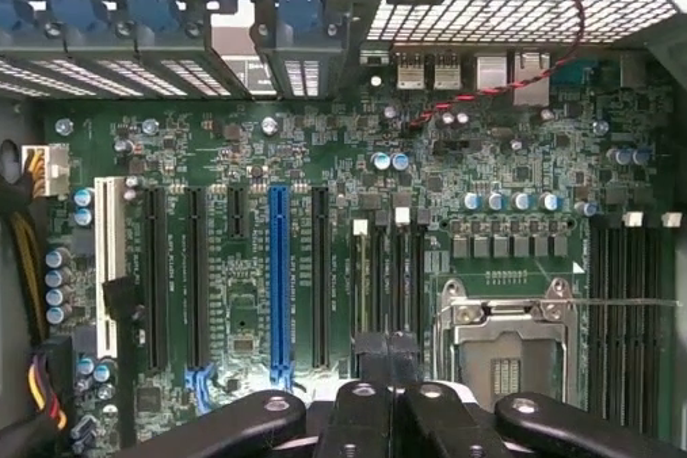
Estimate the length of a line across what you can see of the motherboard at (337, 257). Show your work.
True size ≈ 31.6 cm
Edges: (49, 270), (669, 243)
Size in pixels = sqrt((669 - 49)^2 + (270 - 243)^2) = 621 px
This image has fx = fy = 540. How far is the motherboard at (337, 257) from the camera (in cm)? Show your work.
Distance = focal length * true size / size in pixels = 540 * 31.6 / 621 = 27.5 cm
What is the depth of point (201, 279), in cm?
26.2
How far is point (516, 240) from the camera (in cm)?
26.8
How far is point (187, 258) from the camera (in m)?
0.26
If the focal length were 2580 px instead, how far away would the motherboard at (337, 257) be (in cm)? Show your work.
Distance = focal length * true size / size in pixels = 2580 * 31.6 / 621 = 131.3 cm
